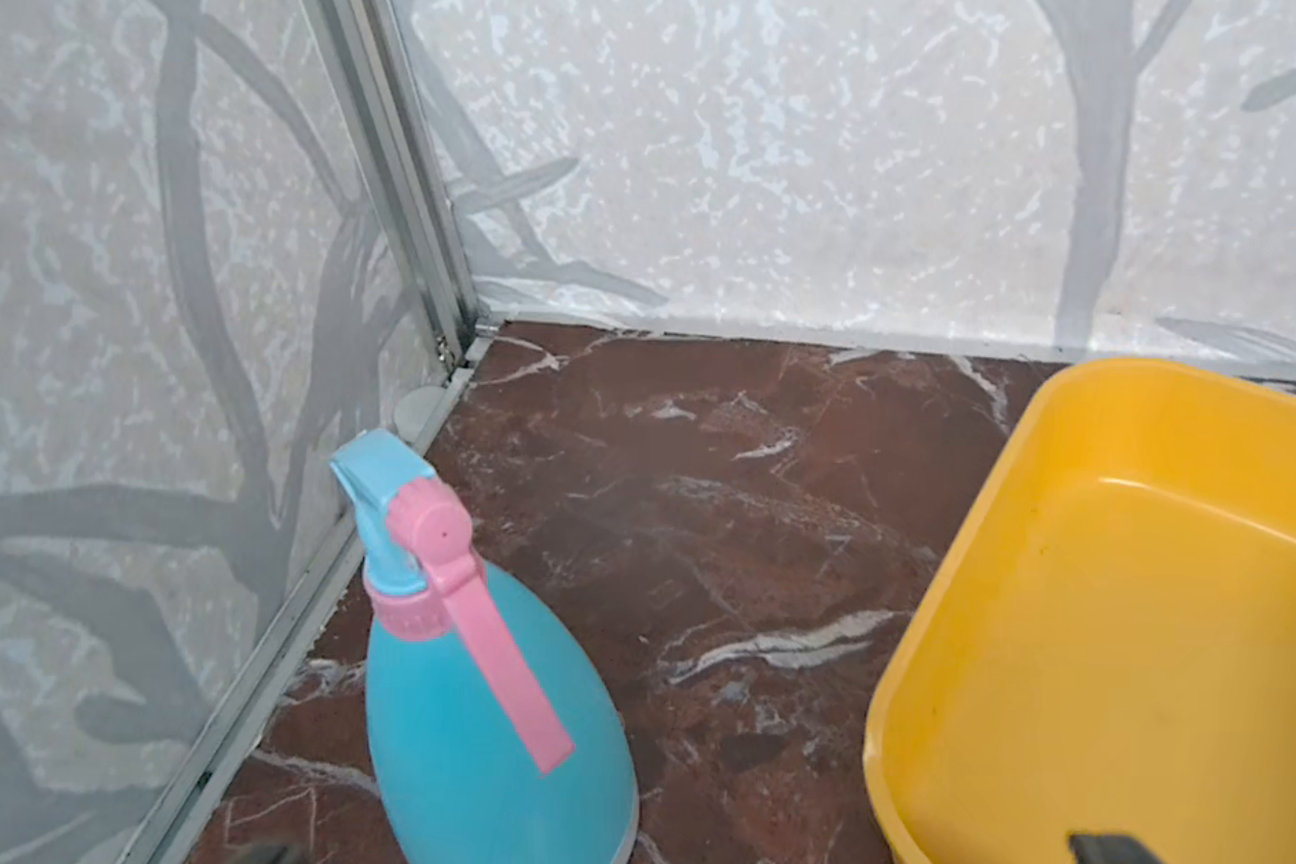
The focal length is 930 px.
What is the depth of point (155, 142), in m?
0.408
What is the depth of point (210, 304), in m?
0.445
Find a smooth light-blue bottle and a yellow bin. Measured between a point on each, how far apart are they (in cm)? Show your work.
Smooth light-blue bottle: at (466, 812), depth ≈ 27.8 cm
Yellow bin: at (1208, 647), depth ≈ 36.8 cm
Difference across the image ≈ 27.5 cm
Depth difference = 36.8 - 27.8 = 9.0 cm
Distance = √(difference across the image² + depth difference²) = √(27.5² + 9.0²) = 28.9 cm
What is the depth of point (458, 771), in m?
0.271
